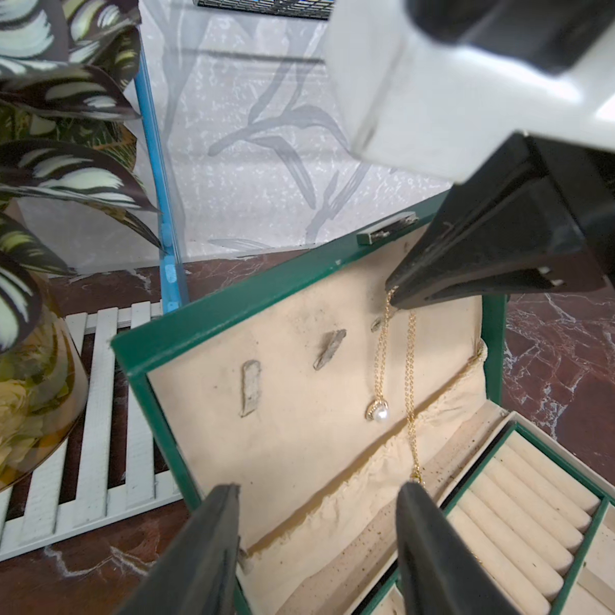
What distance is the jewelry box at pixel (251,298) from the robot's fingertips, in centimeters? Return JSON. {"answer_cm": 6.8}
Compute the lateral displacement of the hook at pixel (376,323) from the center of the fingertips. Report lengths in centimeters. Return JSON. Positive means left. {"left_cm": -3.3}
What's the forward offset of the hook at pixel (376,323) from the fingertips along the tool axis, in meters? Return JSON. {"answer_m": 0.101}
